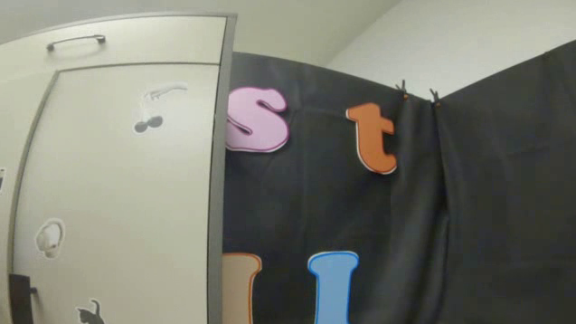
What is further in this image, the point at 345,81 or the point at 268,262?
the point at 345,81

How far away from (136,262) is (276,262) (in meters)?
0.464

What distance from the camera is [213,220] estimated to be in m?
0.307

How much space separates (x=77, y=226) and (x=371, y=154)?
2.516 ft

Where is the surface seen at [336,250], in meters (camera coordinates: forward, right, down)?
(0.730, 0.134, 0.261)

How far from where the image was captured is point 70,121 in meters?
0.305

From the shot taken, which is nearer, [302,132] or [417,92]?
[302,132]

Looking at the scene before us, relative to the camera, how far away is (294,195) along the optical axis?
0.745m

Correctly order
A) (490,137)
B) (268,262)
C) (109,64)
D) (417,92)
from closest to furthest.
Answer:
(109,64)
(268,262)
(490,137)
(417,92)

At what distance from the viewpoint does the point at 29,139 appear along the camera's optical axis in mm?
275

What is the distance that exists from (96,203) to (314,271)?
579 mm

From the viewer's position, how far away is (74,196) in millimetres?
272

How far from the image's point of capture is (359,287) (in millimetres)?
718

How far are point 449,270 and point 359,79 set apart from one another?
2.557 ft

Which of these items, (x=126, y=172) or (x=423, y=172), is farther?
(x=423, y=172)

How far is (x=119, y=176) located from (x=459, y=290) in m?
0.945

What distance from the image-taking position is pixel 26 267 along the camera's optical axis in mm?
218

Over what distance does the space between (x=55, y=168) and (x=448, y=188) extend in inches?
40.70

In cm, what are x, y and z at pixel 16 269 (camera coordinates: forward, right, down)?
(21.1, -32.7, 12.1)

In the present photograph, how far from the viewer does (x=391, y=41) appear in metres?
1.485

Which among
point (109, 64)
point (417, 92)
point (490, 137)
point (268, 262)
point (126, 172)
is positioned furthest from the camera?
point (417, 92)

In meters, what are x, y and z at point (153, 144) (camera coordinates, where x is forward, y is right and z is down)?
(0.324, -0.160, -0.030)

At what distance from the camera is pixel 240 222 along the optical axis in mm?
687
